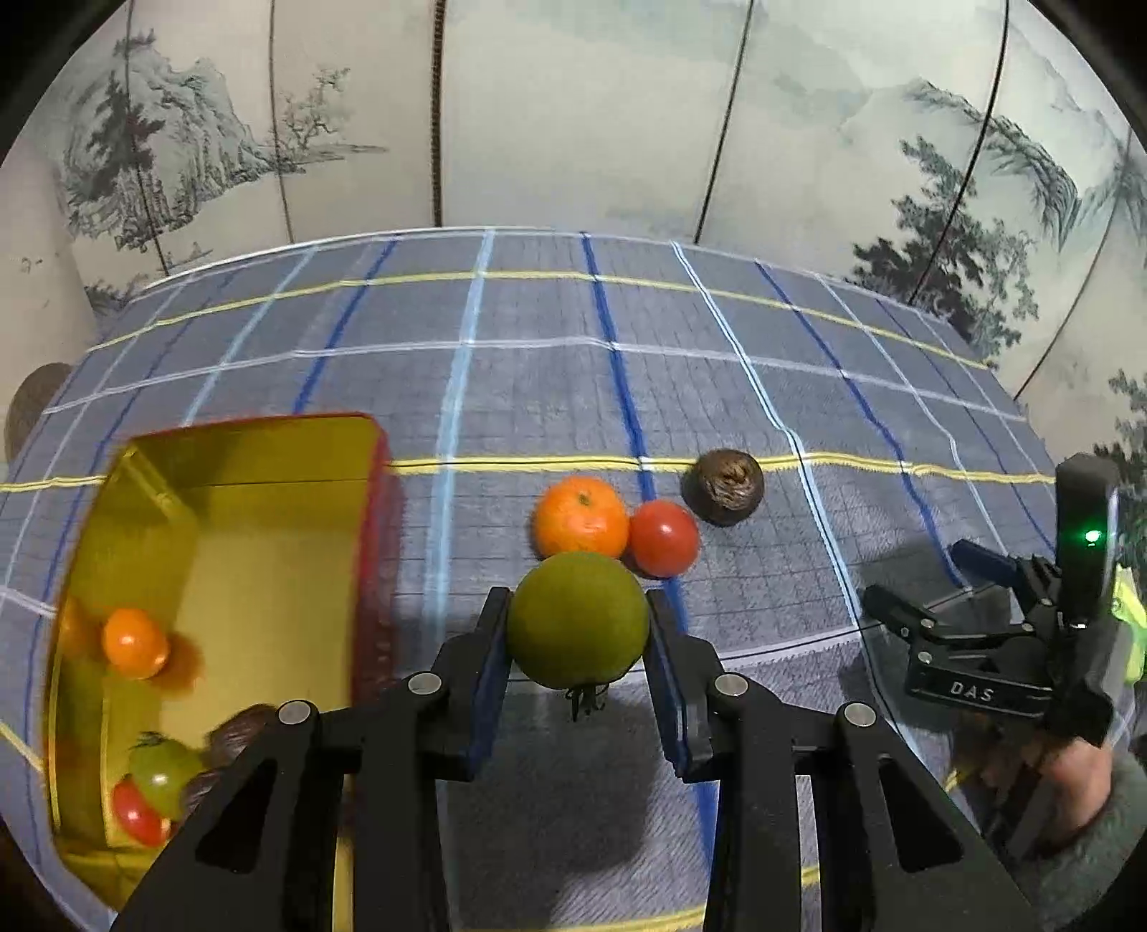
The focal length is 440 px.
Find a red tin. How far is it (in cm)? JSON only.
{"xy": [237, 517], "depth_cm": 18.2}
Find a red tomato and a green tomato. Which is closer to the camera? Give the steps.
Red tomato: pixel (664, 538), depth ~ 17.6 cm
Green tomato: pixel (578, 619), depth ~ 9.4 cm
Depths: 9.4 < 17.6
Closer: green tomato
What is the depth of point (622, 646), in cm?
9.5
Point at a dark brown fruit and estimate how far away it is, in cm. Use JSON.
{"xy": [722, 486], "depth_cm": 20.5}
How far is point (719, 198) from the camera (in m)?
0.66
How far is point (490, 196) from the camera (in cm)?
65.9
